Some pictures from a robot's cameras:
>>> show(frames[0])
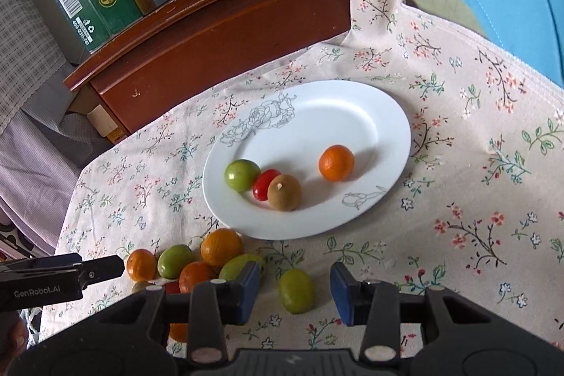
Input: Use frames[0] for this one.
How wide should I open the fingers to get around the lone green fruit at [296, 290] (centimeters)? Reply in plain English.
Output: The lone green fruit at [296, 290] has a width of 2.4cm.
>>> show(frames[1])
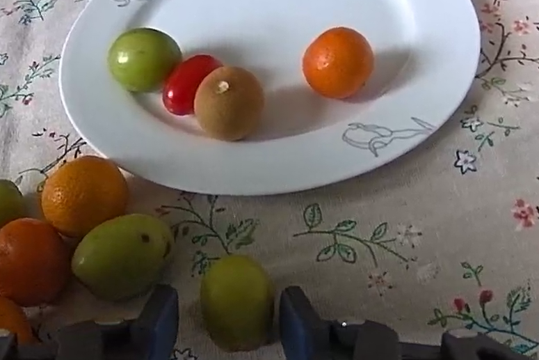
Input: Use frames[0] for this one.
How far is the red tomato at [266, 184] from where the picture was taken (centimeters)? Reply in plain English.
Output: Measured from the camera, the red tomato at [266, 184] is 24.6cm away.
